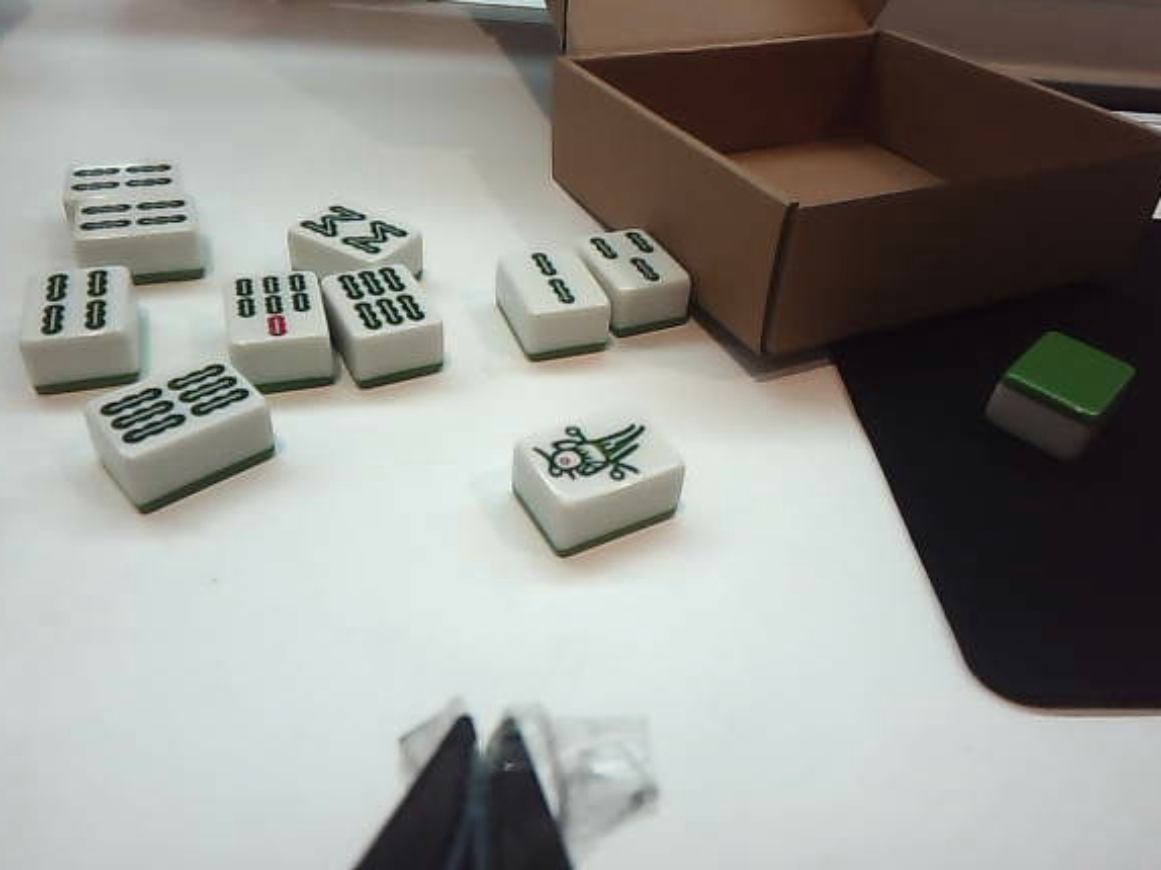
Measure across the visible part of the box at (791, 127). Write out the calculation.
Real size ≈ 25.5 cm
Edge pixels: (553, 127), (1141, 127)
Apparent size = 1141 − 553 = 588 px
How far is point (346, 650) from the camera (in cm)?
23.6
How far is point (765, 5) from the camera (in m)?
0.486
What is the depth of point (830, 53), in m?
0.490
